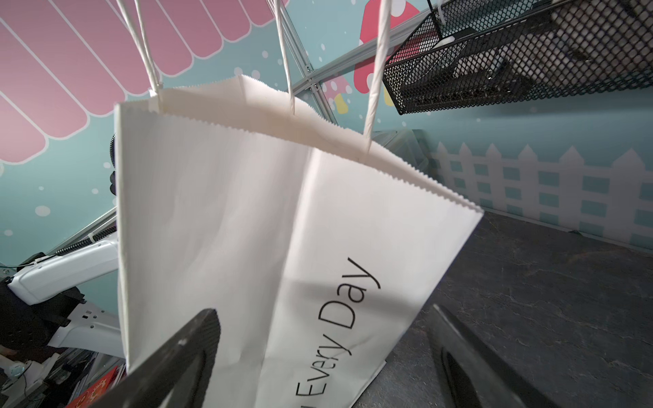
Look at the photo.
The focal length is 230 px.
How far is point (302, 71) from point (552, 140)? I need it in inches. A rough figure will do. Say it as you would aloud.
Twenty-eight inches.
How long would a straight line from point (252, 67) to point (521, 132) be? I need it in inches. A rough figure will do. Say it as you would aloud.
Thirty inches.
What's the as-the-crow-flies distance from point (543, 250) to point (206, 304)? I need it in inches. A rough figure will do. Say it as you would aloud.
Twenty-three inches.
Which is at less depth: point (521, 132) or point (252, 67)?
Point (521, 132).
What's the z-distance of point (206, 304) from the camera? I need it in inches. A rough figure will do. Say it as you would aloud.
Five inches.
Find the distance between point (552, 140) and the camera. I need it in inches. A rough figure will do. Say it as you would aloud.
Sixteen inches.
